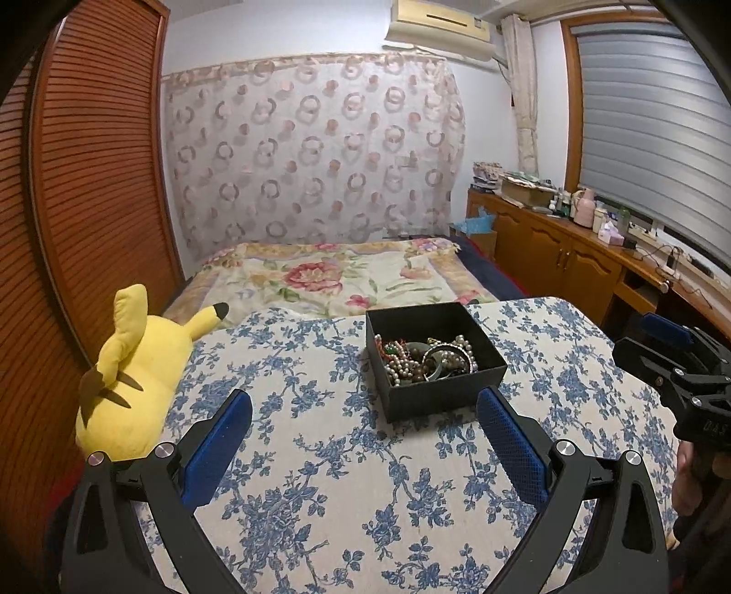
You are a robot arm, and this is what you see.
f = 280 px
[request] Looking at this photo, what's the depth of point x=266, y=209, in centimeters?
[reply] 192.6 centimeters or so.
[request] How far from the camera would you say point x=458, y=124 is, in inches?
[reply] Close to 70.7 inches.
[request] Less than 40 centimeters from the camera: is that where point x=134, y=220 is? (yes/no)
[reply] no
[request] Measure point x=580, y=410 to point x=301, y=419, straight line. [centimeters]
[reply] My estimate is 33.4 centimeters.
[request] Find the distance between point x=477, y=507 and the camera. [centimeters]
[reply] Somewhere near 18.7 centimeters.
